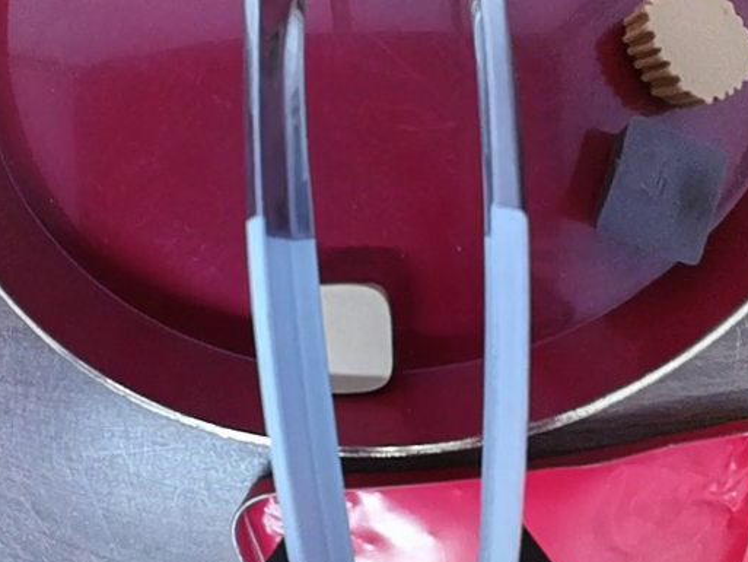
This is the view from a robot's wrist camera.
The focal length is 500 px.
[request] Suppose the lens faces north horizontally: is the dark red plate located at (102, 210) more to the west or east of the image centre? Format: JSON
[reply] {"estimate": "west"}
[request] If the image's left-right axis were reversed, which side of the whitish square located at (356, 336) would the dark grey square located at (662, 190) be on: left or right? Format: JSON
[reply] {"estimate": "left"}
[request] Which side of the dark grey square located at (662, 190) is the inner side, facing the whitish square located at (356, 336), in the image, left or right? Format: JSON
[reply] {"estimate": "left"}
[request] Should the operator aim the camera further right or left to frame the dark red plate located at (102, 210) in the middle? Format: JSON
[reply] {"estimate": "left"}
